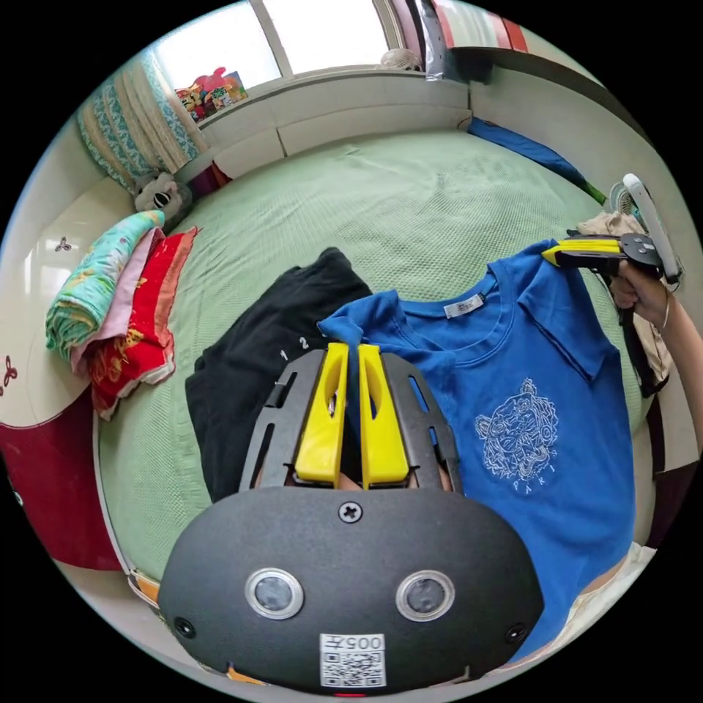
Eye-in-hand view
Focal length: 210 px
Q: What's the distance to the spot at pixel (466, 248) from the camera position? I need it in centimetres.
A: about 31.5 centimetres
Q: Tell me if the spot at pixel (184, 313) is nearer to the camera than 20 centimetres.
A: no
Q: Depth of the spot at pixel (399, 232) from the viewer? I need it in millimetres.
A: about 351 millimetres
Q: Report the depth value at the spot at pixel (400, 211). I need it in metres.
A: about 0.383 metres
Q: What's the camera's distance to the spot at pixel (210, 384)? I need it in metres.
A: about 0.240 metres
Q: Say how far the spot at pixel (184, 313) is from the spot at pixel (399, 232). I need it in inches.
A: about 21.0 inches
